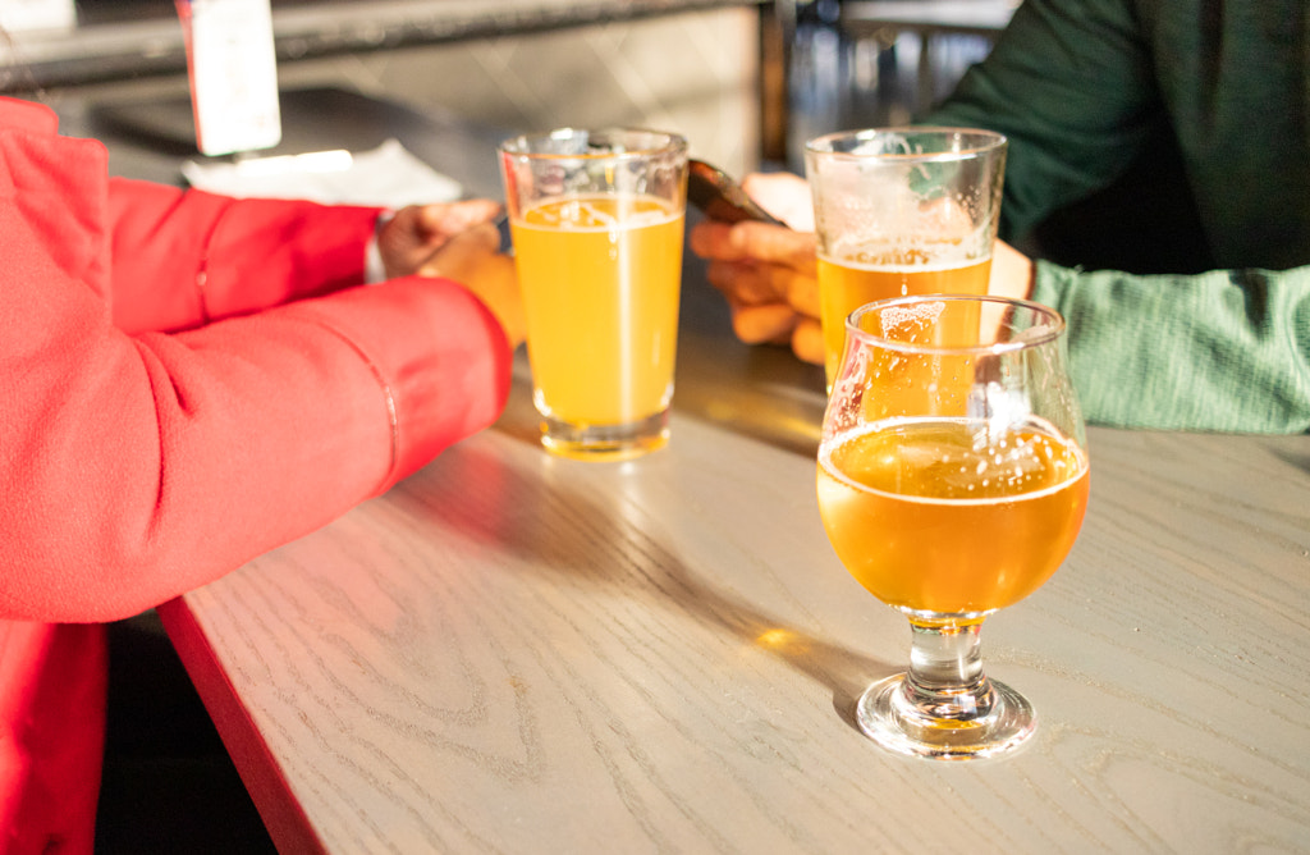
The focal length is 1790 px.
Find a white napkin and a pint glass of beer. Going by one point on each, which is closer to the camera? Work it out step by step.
White napkin: pixel (329, 178), depth ~ 127.5 cm
Pint glass of beer: pixel (599, 280), depth ~ 79.8 cm
Compare the depths: 79.8 < 127.5
Answer: pint glass of beer
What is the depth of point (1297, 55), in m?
0.962
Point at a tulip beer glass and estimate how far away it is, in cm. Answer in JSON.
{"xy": [951, 499], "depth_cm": 59.1}
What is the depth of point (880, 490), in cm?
59.9
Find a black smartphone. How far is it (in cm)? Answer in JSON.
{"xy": [722, 196], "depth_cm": 87.6}
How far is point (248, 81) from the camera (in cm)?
122.7
